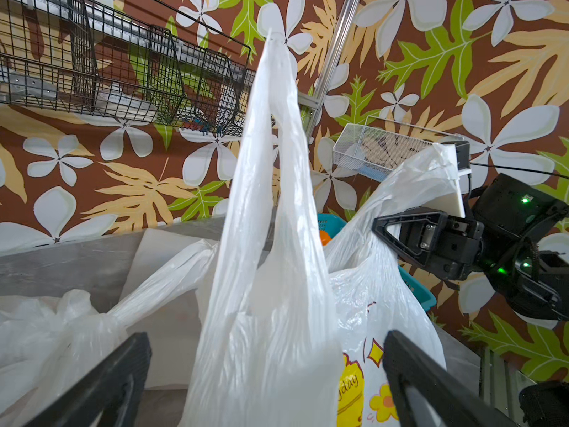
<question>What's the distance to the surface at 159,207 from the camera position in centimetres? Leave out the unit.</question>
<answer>60.8</answer>
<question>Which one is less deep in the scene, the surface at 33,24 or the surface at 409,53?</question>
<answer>surface at 33,24</answer>
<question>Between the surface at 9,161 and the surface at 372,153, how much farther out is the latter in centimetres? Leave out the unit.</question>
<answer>42.4</answer>
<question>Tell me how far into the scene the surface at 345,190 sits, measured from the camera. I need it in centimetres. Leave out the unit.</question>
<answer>85.1</answer>
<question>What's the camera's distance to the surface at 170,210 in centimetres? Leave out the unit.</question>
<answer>63.6</answer>
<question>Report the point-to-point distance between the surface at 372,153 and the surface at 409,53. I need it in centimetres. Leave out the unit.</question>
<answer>26.4</answer>
